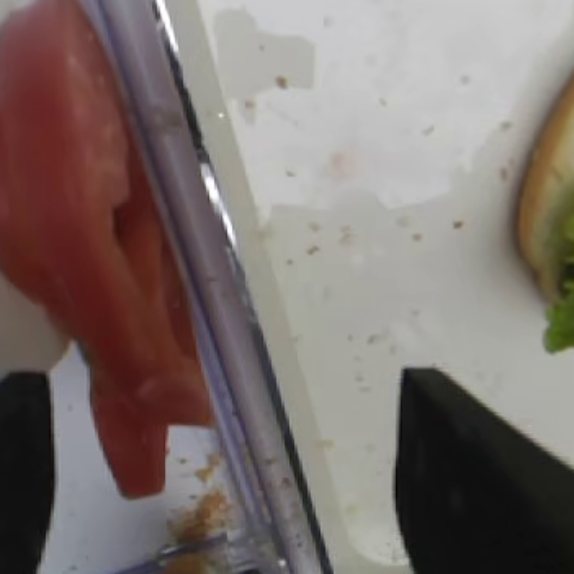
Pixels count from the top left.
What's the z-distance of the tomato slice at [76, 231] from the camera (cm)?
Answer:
Estimated at 13.0 centimetres.
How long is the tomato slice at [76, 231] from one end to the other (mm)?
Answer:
95 millimetres or so.
